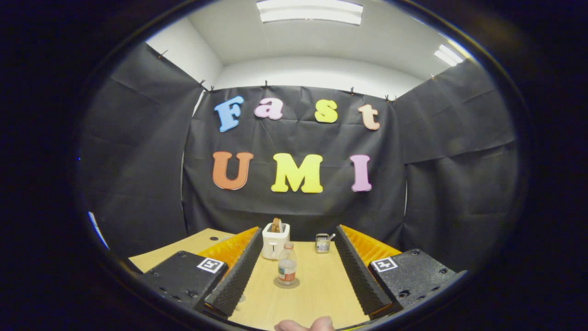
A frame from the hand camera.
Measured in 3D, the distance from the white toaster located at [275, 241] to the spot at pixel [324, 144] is 83.5 centimetres.
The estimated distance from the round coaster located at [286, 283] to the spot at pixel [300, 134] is 107.6 centimetres.
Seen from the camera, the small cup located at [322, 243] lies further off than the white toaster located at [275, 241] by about 13.6 centimetres.
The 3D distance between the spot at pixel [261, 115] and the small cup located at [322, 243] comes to 118.0 centimetres.
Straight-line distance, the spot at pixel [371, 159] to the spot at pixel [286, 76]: 132.6 centimetres.
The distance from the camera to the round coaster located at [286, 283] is 41.0 centimetres.
